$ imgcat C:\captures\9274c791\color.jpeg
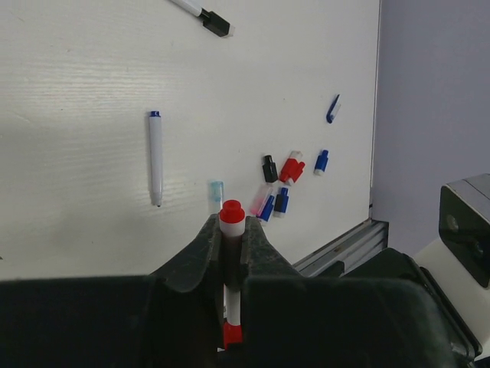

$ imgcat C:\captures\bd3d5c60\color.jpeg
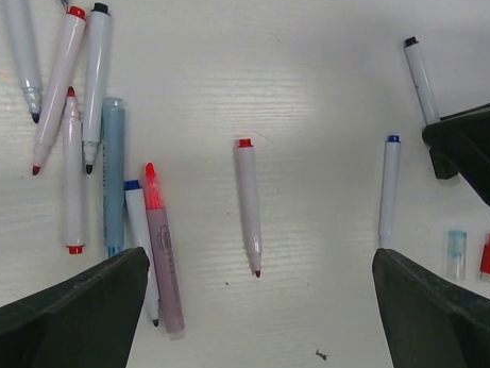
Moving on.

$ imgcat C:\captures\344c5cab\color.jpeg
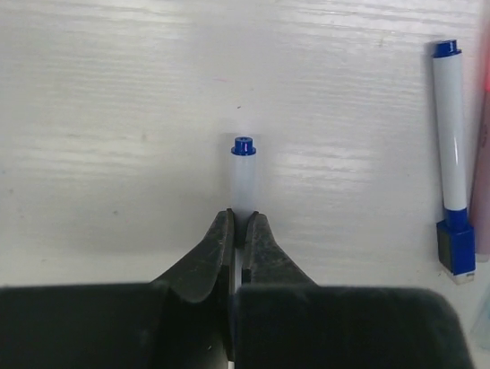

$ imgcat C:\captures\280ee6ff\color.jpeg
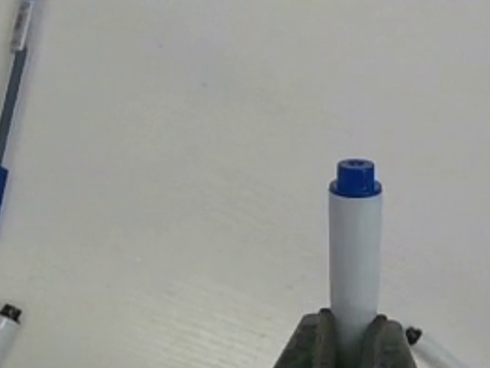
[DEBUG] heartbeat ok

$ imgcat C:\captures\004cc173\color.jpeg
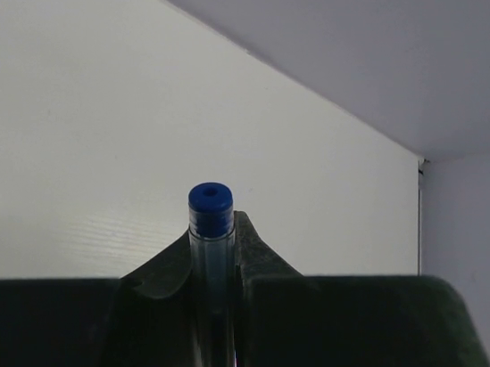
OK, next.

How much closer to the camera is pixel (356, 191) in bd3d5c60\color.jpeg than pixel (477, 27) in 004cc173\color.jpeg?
11.1 centimetres
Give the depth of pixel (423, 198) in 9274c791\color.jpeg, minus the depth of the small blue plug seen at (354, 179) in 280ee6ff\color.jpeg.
48.7 centimetres
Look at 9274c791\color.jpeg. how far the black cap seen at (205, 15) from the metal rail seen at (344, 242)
approx. 44.2 centimetres
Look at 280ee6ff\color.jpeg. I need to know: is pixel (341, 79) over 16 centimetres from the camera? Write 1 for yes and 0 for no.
1
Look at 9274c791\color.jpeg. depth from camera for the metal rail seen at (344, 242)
approx. 55.7 centimetres
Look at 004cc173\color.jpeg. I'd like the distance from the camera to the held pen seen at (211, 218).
approx. 9.7 centimetres
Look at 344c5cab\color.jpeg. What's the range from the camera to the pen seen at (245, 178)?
approx. 14.5 centimetres
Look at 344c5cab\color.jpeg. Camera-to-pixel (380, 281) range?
approx. 17.3 centimetres
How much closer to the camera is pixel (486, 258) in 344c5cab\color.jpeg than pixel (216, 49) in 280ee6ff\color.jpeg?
18.7 centimetres
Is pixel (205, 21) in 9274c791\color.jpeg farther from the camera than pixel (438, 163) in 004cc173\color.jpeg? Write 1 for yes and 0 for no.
0
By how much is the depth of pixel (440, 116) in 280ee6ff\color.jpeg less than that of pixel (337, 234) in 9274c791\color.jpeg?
15.9 centimetres
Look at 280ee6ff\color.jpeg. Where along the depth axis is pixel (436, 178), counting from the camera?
approx. 37.6 centimetres
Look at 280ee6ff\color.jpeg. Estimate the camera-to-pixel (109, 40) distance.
approx. 33.3 centimetres
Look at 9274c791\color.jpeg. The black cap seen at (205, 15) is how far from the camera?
approx. 27.4 centimetres
